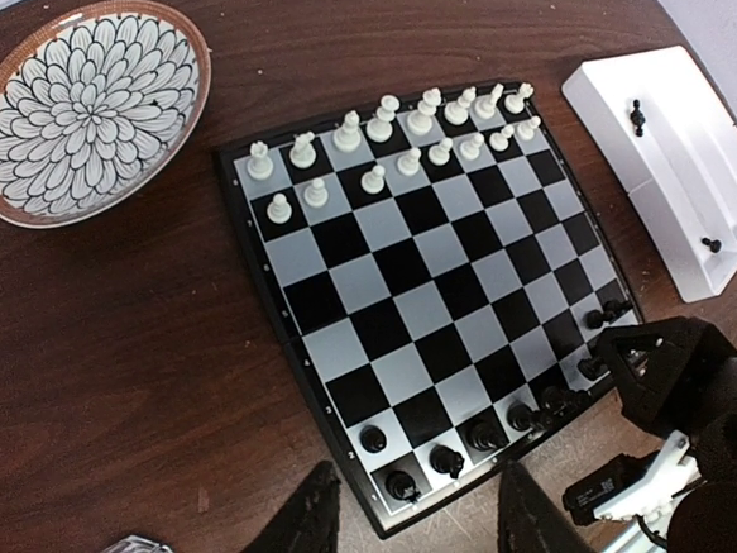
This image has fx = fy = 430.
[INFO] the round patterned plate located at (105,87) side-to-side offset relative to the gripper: 25.2 centimetres to the left
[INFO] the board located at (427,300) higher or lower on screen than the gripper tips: higher
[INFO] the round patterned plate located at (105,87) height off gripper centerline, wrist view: 10.6 centimetres up
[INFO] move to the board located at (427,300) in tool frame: 0.5 centimetres to the right, then 5.4 centimetres down, then 18.5 centimetres forward
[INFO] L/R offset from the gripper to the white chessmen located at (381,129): 2.9 centimetres to the left
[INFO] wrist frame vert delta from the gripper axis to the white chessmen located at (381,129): 5.0 centimetres up
